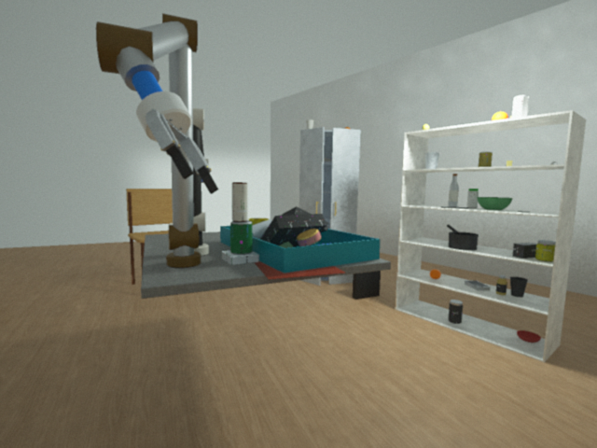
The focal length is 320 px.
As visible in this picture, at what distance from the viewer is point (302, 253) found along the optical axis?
99.6 cm

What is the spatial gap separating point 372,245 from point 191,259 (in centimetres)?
62.0

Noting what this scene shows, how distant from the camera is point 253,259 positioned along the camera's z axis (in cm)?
109.4

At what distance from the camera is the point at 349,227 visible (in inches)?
115.59

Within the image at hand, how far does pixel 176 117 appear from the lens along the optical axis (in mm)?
552

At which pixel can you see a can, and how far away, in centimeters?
[240,202], 107.0 centimeters

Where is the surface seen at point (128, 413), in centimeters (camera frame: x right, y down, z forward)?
(-66.7, 74.0, 125.8)

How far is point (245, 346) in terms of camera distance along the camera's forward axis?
178.9cm

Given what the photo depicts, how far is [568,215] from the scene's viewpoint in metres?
1.68

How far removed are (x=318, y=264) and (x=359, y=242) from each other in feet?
0.60

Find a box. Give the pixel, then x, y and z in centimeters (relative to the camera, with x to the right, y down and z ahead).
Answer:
[239, 258], at (-19.7, 11.3, 106.7)

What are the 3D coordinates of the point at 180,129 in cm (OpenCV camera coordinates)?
(-21.4, -17.1, 58.2)

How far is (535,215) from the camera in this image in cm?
166.2

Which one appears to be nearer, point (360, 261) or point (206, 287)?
point (206, 287)

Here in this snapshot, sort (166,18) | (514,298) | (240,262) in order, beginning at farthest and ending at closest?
(514,298), (240,262), (166,18)

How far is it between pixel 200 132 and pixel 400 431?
4.325ft

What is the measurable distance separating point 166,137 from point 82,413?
1.33m

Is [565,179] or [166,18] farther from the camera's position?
[565,179]

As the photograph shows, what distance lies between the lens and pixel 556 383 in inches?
58.95
